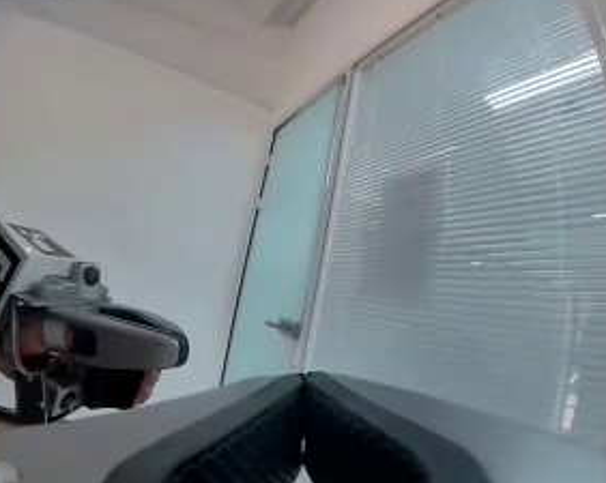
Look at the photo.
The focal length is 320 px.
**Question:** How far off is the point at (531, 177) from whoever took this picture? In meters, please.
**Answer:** 0.651

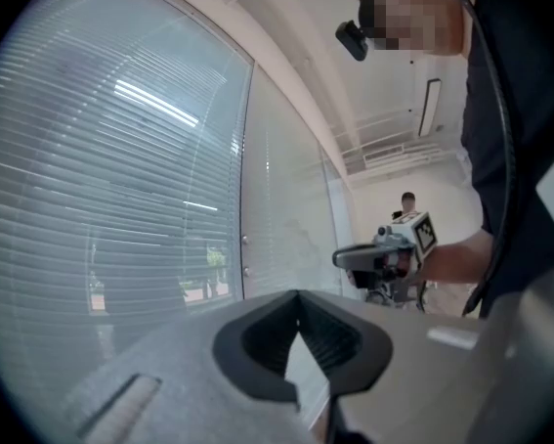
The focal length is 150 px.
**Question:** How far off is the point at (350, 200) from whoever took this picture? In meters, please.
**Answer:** 2.496

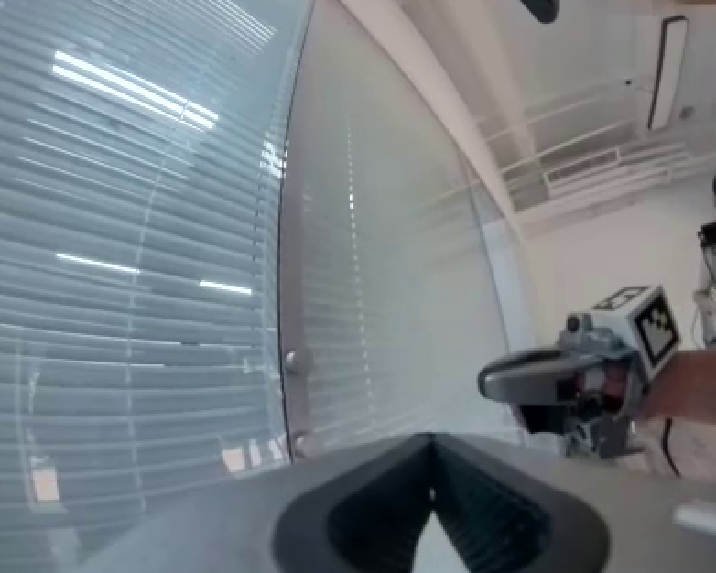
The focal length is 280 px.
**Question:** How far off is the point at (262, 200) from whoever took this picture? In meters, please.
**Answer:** 0.375

